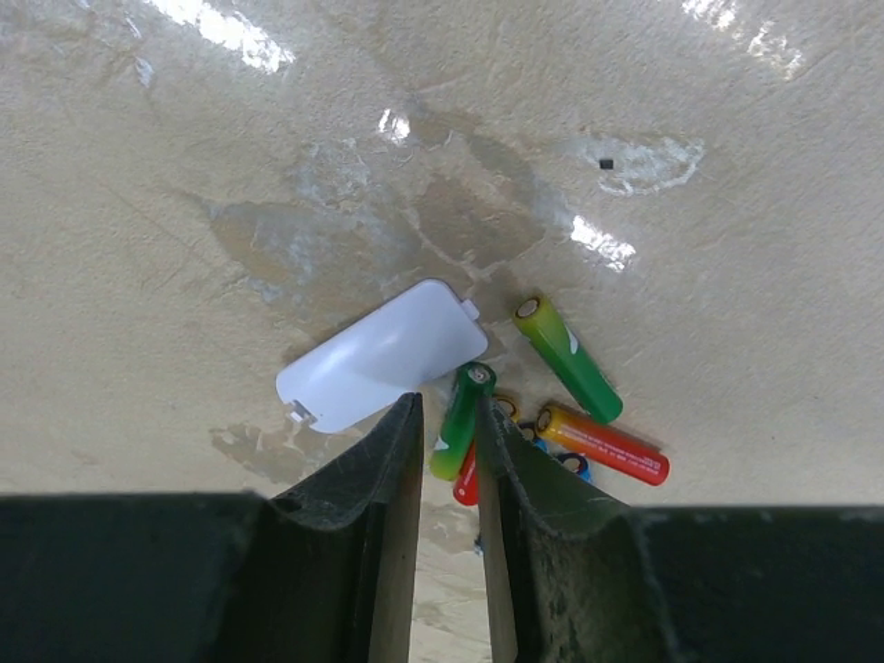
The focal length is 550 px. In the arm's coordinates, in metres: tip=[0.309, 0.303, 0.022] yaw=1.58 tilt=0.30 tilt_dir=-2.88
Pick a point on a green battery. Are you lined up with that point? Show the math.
Green battery: pixel (459, 419)
Going straight down, the gripper lands at: (451, 380)
Error right in the image ~ 0.003 m
Error up in the image ~ -0.009 m
Image right, in the arm's axes = (cos(yaw), sin(yaw)) = (cos(1.58), sin(1.58)) = (-0.009, 1.000)
Image up, in the arm's axes = (-sin(yaw), cos(yaw)) = (-1.000, -0.009)
Move = error right * image right + error up * image up = 0.003 * (-0.009, 1.000) + (-0.009) * (-1.000, -0.009) = (0.009, 0.003) m
Goal = tip + move = (0.309, 0.303) + (0.009, 0.003) = (0.318, 0.306) m
Distance to move = sqrt(0.009**2 + 0.003**2) = 0.009 m
Lined up (within 0.02 m)? 0.009 < 0.02, so yes
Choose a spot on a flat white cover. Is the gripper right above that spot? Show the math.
Flat white cover: pixel (380, 354)
Going straight down, the gripper lands at: (451, 380)
Error right in the image ~ -0.019 m
Error up in the image ~ 0.011 m
Image right, in the arm's axes = (cos(yaw), sin(yaw)) = (cos(1.58), sin(1.58)) = (-0.009, 1.000)
Image up, in the arm's axes = (-sin(yaw), cos(yaw)) = (-1.000, -0.009)
Move = error right * image right + error up * image up = -0.019 * (-0.009, 1.000) + 0.011 * (-1.000, -0.009) = (-0.011, -0.019) m
Goal = tip + move = (0.309, 0.303) + (-0.011, -0.019) = (0.298, 0.284) m
Distance to move = sqrt((-0.011)**2 + (-0.019)**2) = 0.022 m
Lined up (within 0.02 m)? 0.022 >= 0.02, so no
